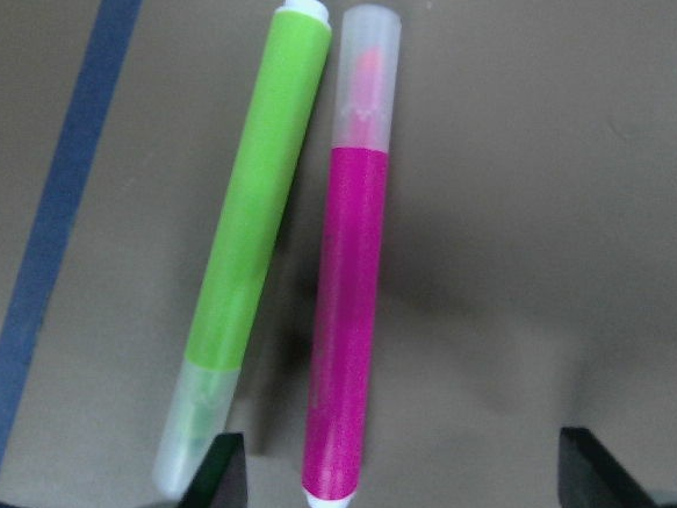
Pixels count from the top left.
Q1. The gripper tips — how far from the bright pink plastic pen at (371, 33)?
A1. 11.6 centimetres

